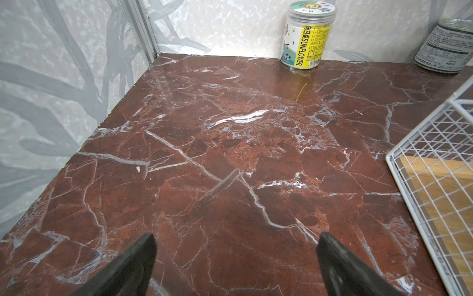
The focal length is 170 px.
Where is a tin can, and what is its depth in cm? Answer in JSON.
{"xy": [309, 15], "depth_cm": 27.2}
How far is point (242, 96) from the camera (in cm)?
28.7
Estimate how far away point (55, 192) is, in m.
0.190
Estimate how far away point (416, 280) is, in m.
0.136
